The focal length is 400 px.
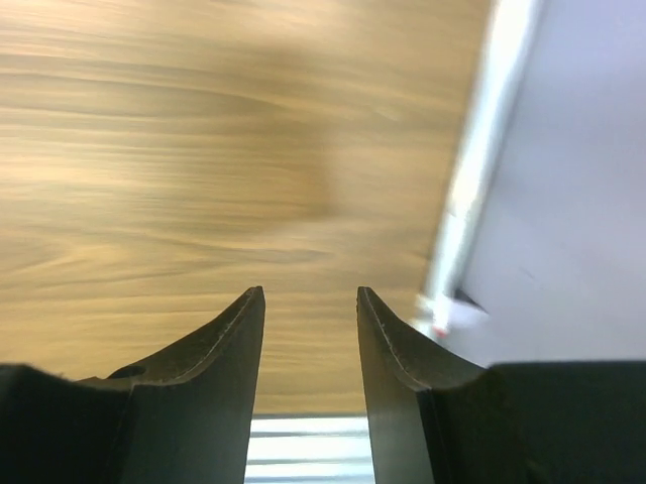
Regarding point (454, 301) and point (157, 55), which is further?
point (454, 301)

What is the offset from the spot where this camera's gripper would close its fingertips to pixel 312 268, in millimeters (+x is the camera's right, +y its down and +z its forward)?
(-1, -6, 75)

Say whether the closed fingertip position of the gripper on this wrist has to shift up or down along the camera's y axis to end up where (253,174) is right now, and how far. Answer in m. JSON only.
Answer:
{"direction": "up", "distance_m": 0.054}

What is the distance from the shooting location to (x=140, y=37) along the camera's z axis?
0.554ft

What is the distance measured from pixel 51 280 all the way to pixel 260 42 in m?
0.17

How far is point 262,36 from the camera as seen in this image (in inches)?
6.83

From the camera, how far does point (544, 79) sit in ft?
0.63

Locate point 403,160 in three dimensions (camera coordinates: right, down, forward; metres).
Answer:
(0.040, -0.043, 0.203)

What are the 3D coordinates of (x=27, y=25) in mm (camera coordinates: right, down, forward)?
(-124, -91, 163)

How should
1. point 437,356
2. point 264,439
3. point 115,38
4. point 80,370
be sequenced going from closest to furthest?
point 437,356 → point 115,38 → point 80,370 → point 264,439

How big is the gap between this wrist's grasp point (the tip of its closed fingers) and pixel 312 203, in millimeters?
72

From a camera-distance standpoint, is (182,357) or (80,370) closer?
(182,357)

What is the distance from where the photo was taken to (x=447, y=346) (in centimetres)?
27.0

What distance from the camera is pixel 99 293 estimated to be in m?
0.22

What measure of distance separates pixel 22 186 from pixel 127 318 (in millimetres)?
86

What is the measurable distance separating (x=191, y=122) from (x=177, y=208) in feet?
0.14

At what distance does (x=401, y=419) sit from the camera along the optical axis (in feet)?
0.21

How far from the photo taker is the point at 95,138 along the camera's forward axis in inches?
7.24

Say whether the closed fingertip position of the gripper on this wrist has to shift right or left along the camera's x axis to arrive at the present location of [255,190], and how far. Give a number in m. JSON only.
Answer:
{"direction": "left", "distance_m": 0.029}

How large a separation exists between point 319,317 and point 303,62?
14.0cm

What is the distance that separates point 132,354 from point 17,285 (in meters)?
0.07

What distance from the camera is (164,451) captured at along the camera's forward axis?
0.202 feet

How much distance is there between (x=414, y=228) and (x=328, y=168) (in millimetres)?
59

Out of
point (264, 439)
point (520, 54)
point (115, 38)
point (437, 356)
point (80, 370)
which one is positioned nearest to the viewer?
point (437, 356)

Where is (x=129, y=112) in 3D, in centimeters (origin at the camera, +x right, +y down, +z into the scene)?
(-9.0, -6.1, 18.1)

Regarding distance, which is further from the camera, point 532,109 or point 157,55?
point 532,109

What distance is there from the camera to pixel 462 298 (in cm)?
25.1
